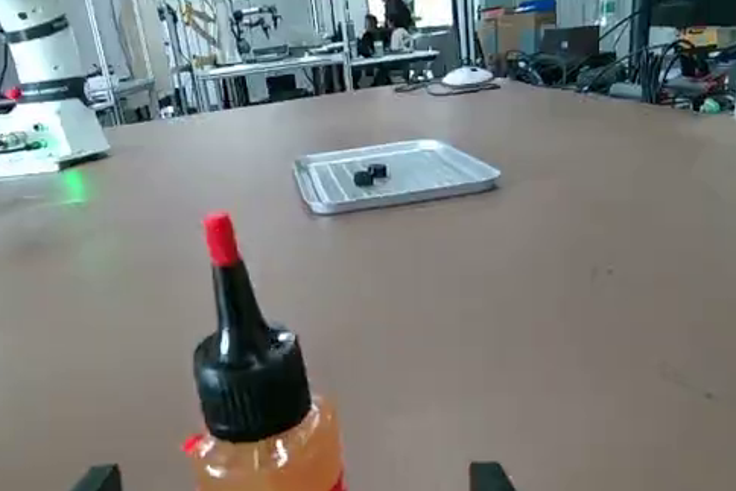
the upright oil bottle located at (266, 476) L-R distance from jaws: Left 0.4cm.
